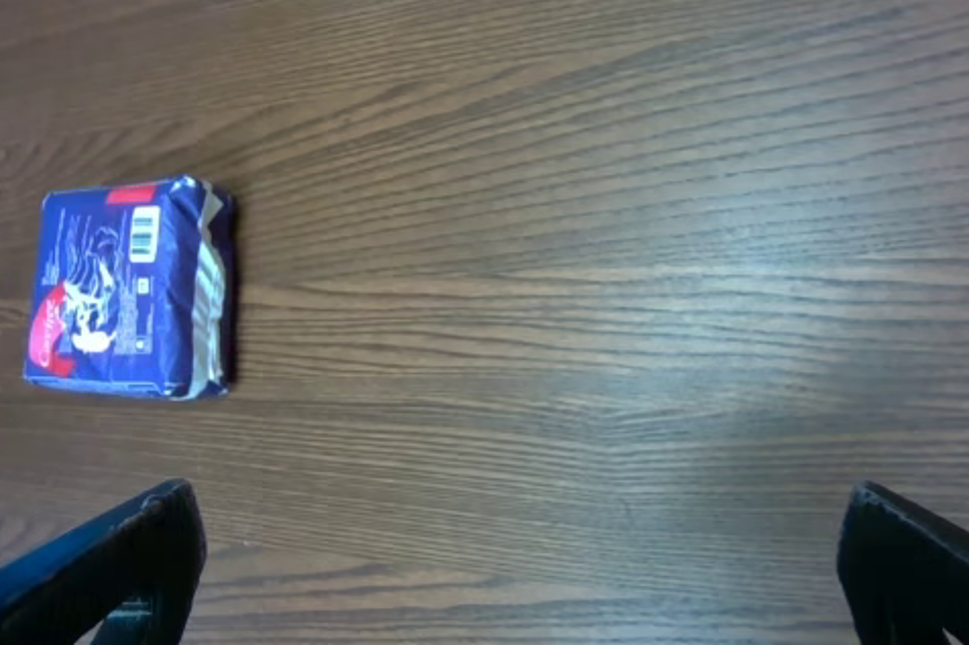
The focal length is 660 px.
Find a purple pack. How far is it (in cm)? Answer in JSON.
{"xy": [131, 302], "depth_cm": 38.8}
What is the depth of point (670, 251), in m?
0.340
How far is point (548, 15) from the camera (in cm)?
37.7
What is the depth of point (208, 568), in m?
0.418
